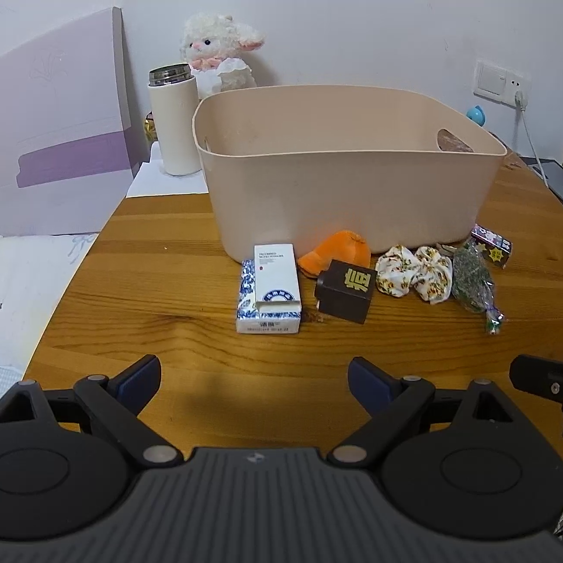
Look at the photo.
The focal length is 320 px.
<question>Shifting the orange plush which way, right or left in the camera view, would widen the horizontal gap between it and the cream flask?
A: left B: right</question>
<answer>B</answer>
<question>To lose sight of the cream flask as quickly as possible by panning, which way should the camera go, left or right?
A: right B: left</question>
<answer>A</answer>
